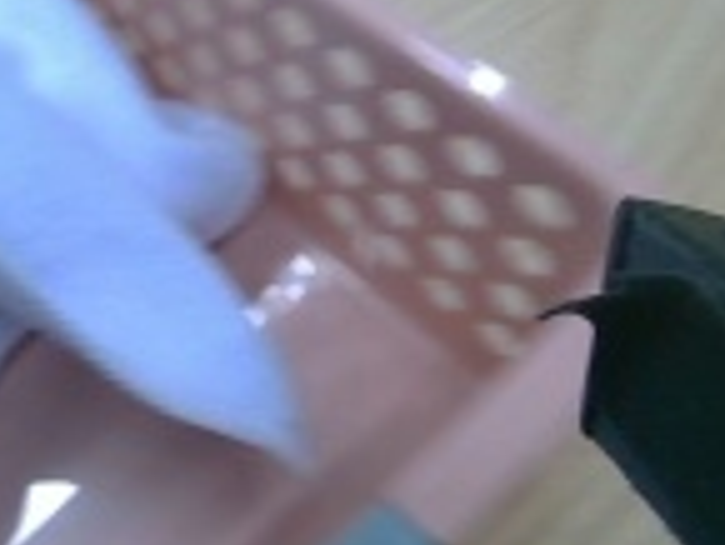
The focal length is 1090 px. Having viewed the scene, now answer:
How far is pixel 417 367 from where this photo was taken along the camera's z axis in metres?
0.255

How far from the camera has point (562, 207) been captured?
19.3cm

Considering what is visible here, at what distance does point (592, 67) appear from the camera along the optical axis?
30.0 centimetres

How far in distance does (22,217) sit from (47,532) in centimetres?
7.5

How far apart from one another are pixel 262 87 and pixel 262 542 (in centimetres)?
9.9

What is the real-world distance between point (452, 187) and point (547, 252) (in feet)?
0.073

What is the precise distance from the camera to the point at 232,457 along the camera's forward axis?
24.2 centimetres

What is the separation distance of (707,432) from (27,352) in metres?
0.192

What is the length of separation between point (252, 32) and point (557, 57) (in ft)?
0.336

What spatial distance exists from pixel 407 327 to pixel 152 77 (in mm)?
91

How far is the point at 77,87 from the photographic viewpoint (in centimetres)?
23.7

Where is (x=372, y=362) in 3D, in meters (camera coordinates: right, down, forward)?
(0.001, 0.021, 0.255)

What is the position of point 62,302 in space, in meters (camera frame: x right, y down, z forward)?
(-0.055, 0.006, 0.194)

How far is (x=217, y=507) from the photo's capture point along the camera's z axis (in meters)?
0.236

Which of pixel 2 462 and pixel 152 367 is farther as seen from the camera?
pixel 2 462

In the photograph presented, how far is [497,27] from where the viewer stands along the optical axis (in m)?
0.307

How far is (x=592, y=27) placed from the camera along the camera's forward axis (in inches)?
12.08

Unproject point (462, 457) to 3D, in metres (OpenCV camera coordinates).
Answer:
(0.013, 0.026, 0.159)

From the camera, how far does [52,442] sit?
0.242 m
